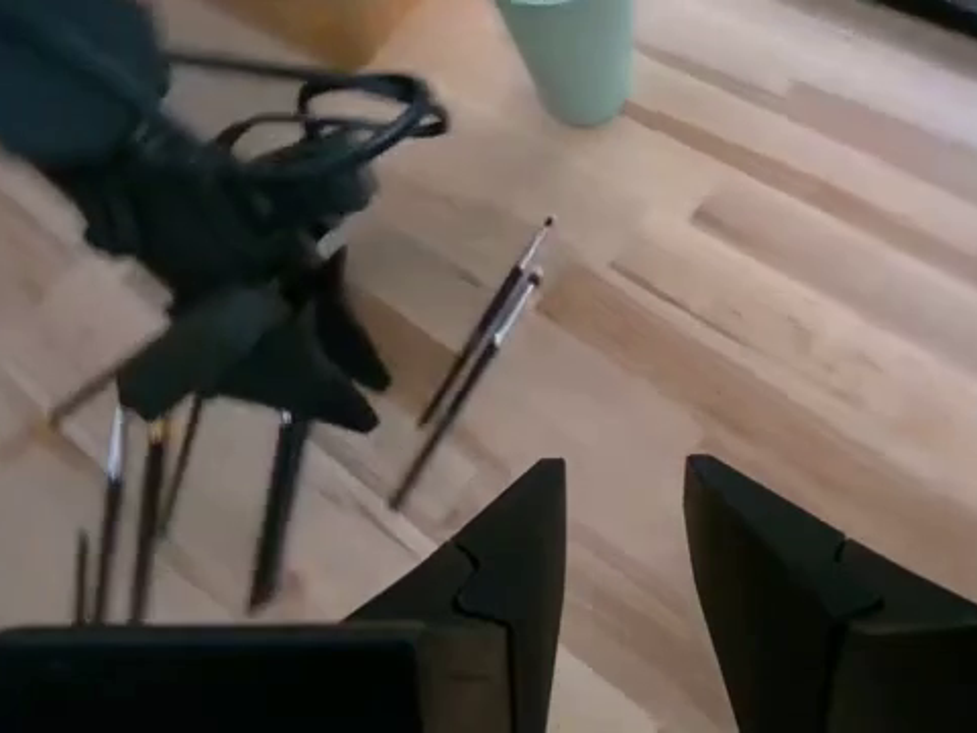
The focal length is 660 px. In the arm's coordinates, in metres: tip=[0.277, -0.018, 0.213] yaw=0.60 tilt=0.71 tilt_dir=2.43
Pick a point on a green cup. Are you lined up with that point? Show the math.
Green cup: pixel (570, 33)
Going straight down, the gripper lands at: (690, 548)
Offset right in the image ≈ -0.042 m
Offset up in the image ≈ 0.241 m
Image right, in the arm's axes = (cos(yaw), sin(yaw)) = (cos(0.60), sin(0.60)) = (0.825, 0.565)
Image up, in the arm's axes = (-sin(yaw), cos(yaw)) = (-0.565, 0.825)
Move = offset right × image right + offset up × image up = -0.042 × (0.825, 0.565) + 0.241 × (-0.565, 0.825) = (-0.171, 0.175) m
Target = tip + move = (0.277, -0.018) + (-0.171, 0.175) = (0.106, 0.157) m
Length of the move = √((-0.171)² + 0.175²) = 0.245 m
Lined up (within 0.02 m)? 0.245 ≥ 0.02, so no
